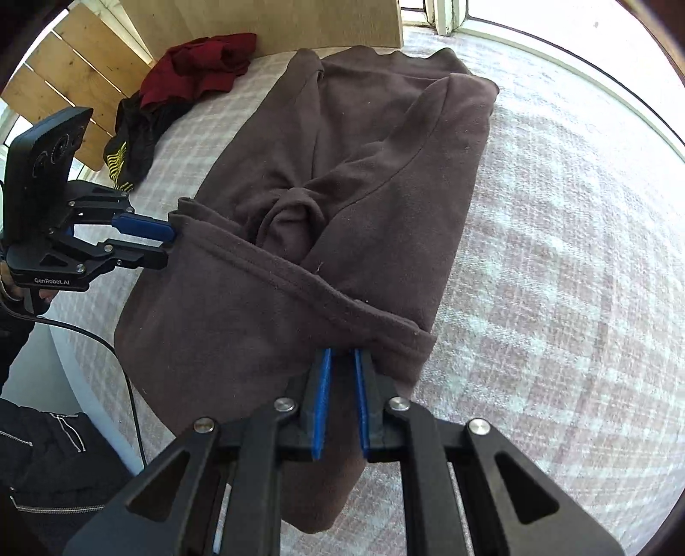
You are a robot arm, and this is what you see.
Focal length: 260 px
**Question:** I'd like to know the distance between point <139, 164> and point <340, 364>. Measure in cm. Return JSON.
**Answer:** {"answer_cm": 41.3}

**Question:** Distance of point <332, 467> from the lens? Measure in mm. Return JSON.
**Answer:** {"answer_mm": 125}

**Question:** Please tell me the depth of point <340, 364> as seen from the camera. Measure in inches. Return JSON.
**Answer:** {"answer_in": 5.2}

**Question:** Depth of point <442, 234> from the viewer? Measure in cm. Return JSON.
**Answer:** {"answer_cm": 14.5}

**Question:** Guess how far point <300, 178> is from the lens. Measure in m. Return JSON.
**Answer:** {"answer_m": 0.188}

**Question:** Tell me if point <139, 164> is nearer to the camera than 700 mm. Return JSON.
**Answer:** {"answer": true}

